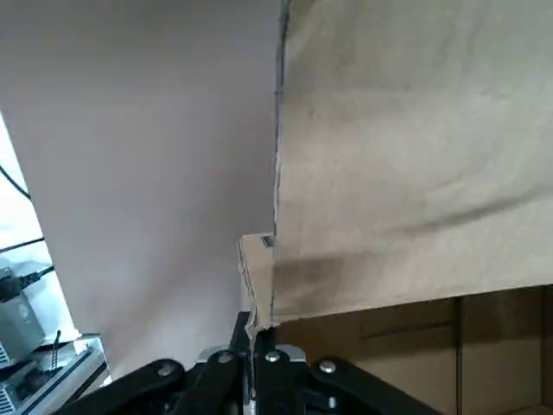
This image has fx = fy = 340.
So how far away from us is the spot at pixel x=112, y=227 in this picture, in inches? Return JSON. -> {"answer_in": 17.1}
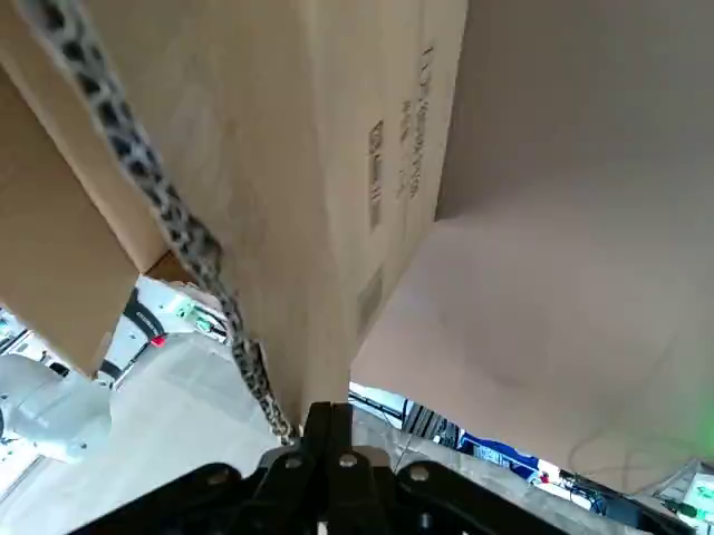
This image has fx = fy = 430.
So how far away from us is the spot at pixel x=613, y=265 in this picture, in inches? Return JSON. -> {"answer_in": 15.5}
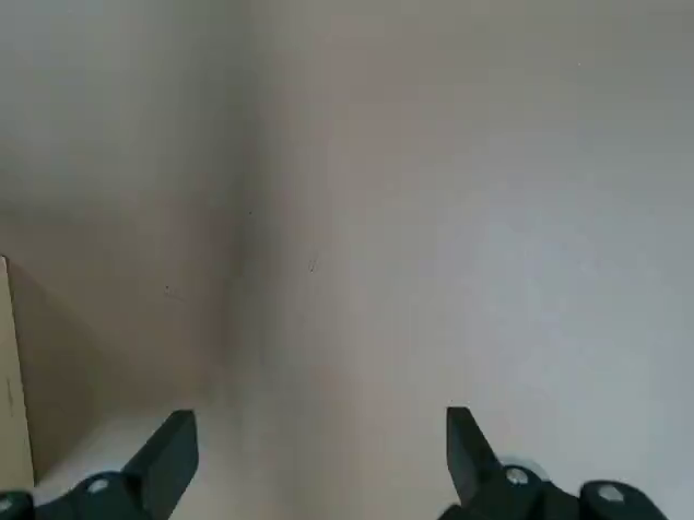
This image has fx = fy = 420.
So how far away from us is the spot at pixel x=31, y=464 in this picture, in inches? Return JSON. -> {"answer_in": 23.2}
